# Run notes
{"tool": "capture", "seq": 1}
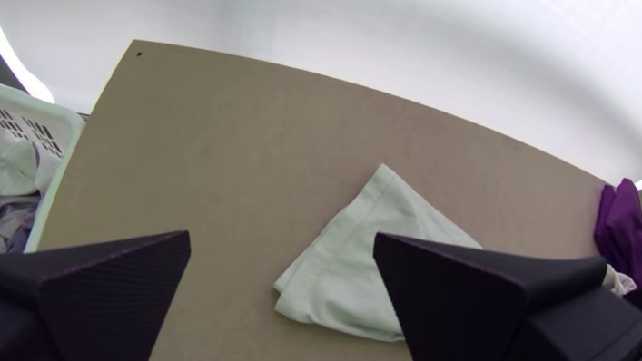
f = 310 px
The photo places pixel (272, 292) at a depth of 28.6 centimetres.
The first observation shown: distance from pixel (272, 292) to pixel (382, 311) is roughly 10.7 centimetres
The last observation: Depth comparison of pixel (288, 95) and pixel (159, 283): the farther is pixel (288, 95).
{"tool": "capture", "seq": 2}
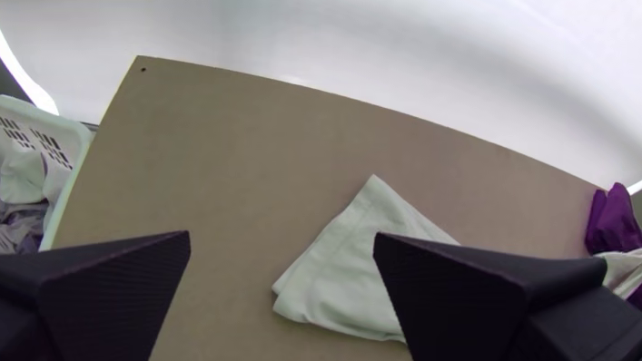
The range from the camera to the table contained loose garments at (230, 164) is 35.2 centimetres.
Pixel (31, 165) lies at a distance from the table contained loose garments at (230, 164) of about 36.6 centimetres.
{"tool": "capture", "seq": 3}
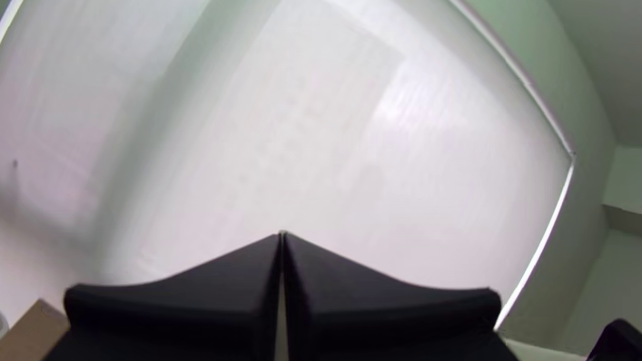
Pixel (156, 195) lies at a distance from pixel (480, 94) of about 88.6 centimetres.
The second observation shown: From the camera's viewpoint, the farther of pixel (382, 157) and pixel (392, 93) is pixel (392, 93).
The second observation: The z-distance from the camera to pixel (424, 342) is 7.8 centimetres.
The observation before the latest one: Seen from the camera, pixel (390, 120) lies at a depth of 43.3 centimetres.
